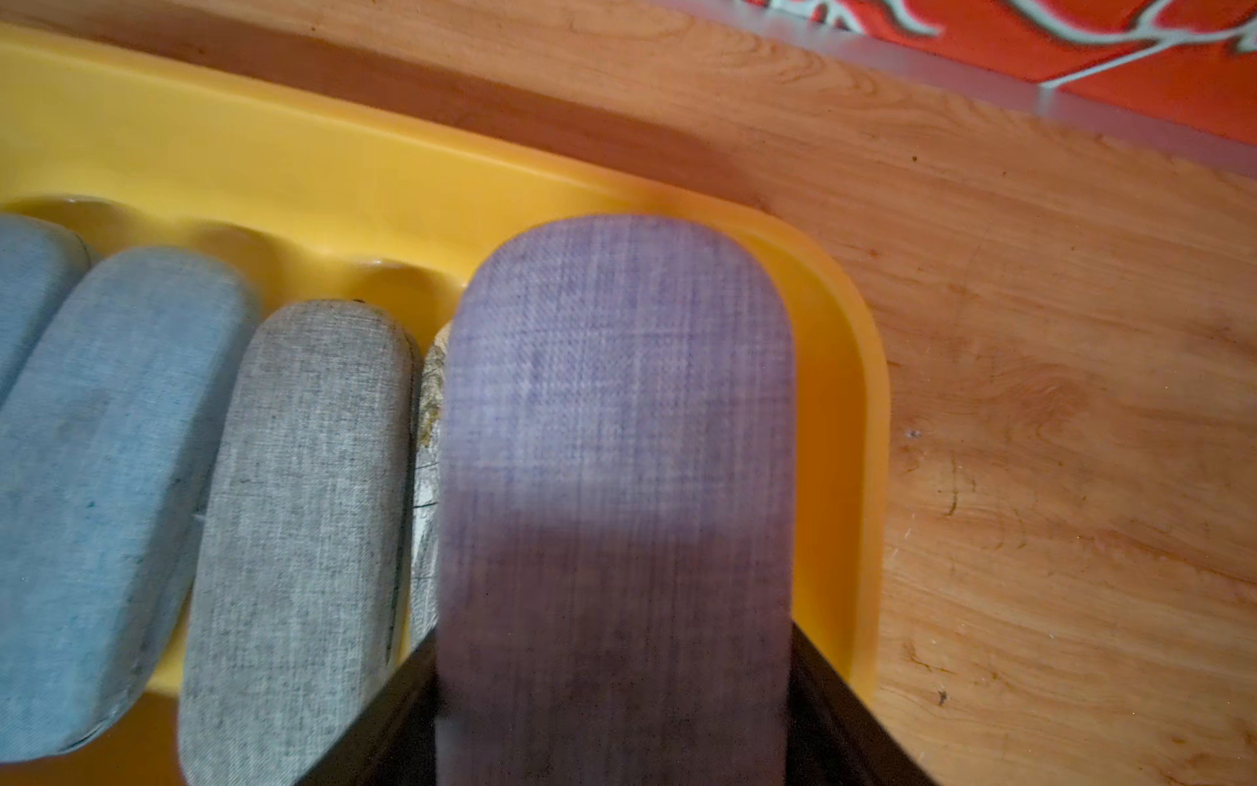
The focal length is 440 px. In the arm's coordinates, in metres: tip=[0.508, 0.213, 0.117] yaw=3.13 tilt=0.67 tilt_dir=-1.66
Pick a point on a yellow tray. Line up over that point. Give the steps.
Yellow tray: pixel (347, 200)
Spot straight below the gripper: (605, 562)
Error right in the picture ≈ -0.100 m
Error up in the picture ≈ 0.127 m
Picture right, in the arm's axes = (cos(yaw), sin(yaw)) = (cos(3.13), sin(3.13)) = (-1.000, 0.012)
Picture up, in the arm's axes = (-sin(yaw), cos(yaw)) = (-0.012, -1.000)
Move = error right × picture right + error up × picture up = -0.100 × (-1.000, 0.012) + 0.127 × (-0.012, -1.000) = (0.098, -0.128) m
Target = tip + move = (0.508, 0.213) + (0.098, -0.128) = (0.606, 0.085) m
Distance to move = √(0.098² + (-0.128)²) = 0.161 m
Lined up already (within 0.02 m)? 0.161 ≥ 0.02, so no
